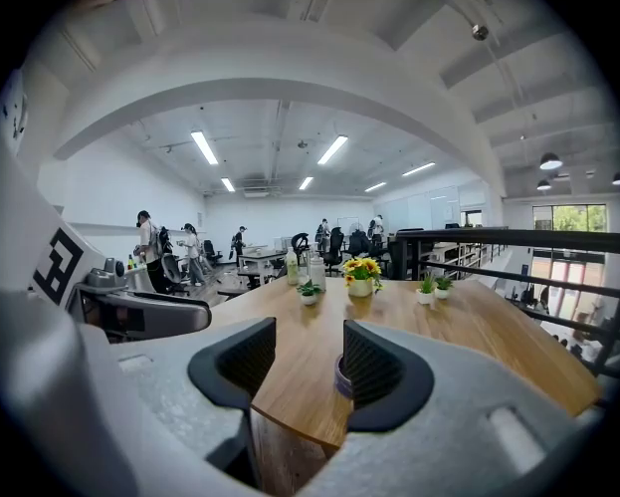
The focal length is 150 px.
Looking through the camera, the tape located at (340,372) is about 0.22 meters away.
Looking through the camera, point (212,241) is about 5.30 meters away.
Looking through the camera, point (244,161) is about 3.88 meters away.
Looking through the camera, point (206,289) is about 2.90 meters away.
Looking through the camera, point (257,306) is about 0.60 meters away.
